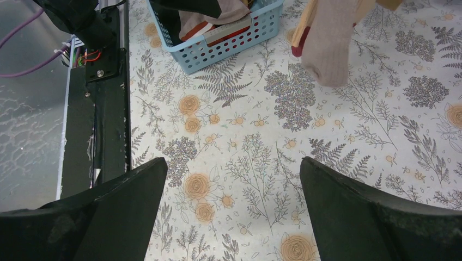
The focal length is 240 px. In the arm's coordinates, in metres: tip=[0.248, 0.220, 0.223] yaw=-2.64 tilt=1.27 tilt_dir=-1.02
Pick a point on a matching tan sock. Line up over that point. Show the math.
Matching tan sock: pixel (326, 47)
Going straight down, the gripper lands at: (255, 200)
Gap right in the picture ≈ 0.090 m
Gap up in the picture ≈ 0.137 m
Picture right, in the arm's axes = (cos(yaw), sin(yaw)) = (cos(-2.64), sin(-2.64)) = (-0.877, -0.481)
Picture up, in the arm's axes = (-sin(yaw), cos(yaw)) = (0.481, -0.877)
Move = gap right * picture right + gap up * picture up = 0.090 * (-0.877, -0.481) + 0.137 * (0.481, -0.877) = (-0.013, -0.163) m
Target = tip + move = (0.248, 0.220) + (-0.013, -0.163) = (0.235, 0.057) m
Distance to move = sqrt((-0.013)^2 + (-0.163)^2) = 0.164 m
Lined up already (within 0.02 m)? 0.164 >= 0.02, so no
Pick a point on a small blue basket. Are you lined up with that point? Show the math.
Small blue basket: pixel (194, 55)
Going straight down, the gripper lands at: (255, 200)
Gap right in the picture ≈ -0.093 m
Gap up in the picture ≈ 0.239 m
Picture right, in the arm's axes = (cos(yaw), sin(yaw)) = (cos(-2.64), sin(-2.64)) = (-0.877, -0.481)
Picture up, in the arm's axes = (-sin(yaw), cos(yaw)) = (0.481, -0.877)
Move = gap right * picture right + gap up * picture up = -0.093 * (-0.877, -0.481) + 0.239 * (0.481, -0.877) = (0.197, -0.165) m
Target = tip + move = (0.248, 0.220) + (0.197, -0.165) = (0.445, 0.055) m
Distance to move = sqrt(0.197^2 + (-0.165)^2) = 0.257 m
Lined up (within 0.02 m)? 0.257 >= 0.02, so no
